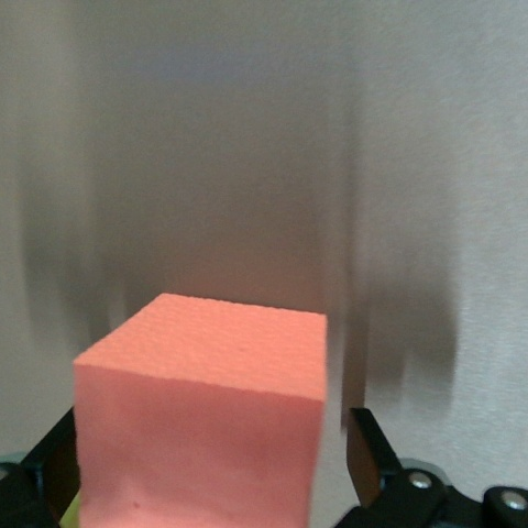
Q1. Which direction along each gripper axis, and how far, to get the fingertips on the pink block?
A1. left 0.1 cm, up 3.9 cm, back 6.3 cm

